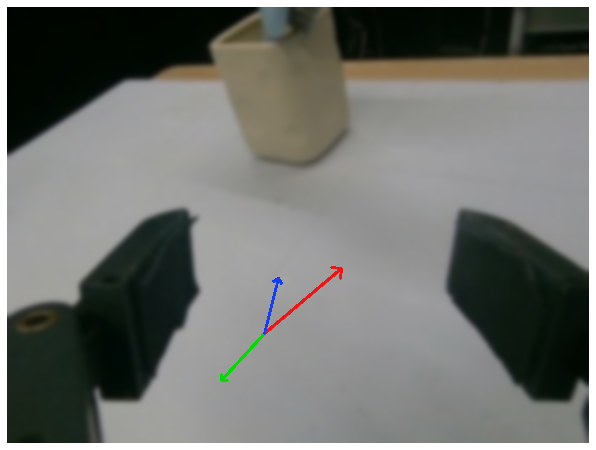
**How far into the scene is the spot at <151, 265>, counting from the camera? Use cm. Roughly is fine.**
About 8 cm from the camera.

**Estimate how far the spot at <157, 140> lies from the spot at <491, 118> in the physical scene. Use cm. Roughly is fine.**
About 36 cm apart.

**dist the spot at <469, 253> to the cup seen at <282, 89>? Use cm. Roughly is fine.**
23 cm or so.

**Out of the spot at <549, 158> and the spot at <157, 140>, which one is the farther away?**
The spot at <157, 140>, it's more distant.

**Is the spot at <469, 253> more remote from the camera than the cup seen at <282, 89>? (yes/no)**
no

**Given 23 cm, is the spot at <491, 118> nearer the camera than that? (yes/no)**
no

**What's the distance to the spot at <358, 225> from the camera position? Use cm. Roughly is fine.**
Roughly 27 cm.

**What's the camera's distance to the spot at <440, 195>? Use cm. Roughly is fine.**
It's roughly 28 cm from the lens.

